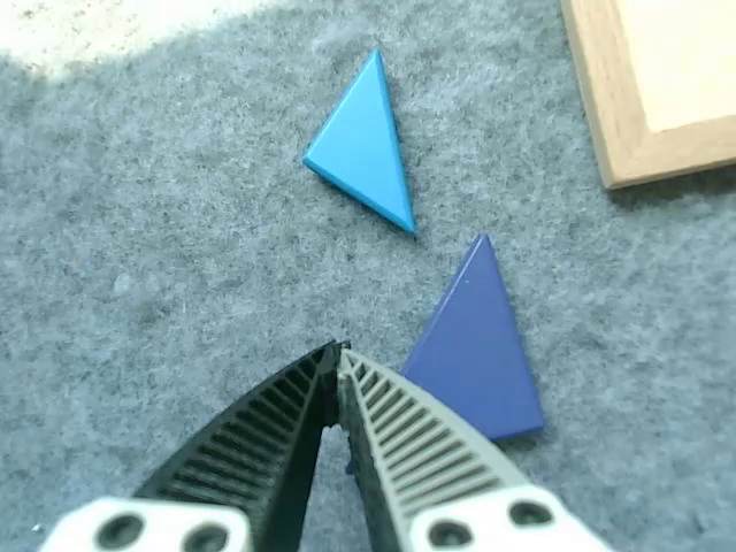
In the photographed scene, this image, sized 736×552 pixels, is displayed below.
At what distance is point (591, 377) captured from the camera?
12.3 centimetres

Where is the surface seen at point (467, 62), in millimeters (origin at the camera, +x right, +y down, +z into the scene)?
(26, -54, 134)

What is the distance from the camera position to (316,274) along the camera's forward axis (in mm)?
138

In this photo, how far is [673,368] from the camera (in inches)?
4.72

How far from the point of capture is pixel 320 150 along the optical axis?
0.13m

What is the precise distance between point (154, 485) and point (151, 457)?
0.237 ft

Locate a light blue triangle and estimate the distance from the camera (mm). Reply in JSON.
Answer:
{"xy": [365, 143], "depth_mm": 128}

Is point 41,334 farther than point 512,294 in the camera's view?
Yes

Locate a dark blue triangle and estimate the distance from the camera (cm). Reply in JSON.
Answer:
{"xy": [474, 344], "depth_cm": 12.0}

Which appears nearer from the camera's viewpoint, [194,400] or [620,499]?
[620,499]

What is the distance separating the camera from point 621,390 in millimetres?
122

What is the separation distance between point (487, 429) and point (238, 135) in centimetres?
10.1

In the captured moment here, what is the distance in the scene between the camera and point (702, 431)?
4.64 inches

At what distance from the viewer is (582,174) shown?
126mm

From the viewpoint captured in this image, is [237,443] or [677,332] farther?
[677,332]

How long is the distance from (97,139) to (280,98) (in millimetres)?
57

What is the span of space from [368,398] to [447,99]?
79 millimetres

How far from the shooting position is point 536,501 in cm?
7.3

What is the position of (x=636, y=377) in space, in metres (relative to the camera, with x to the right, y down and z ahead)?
(0.062, 0.024, 0.121)
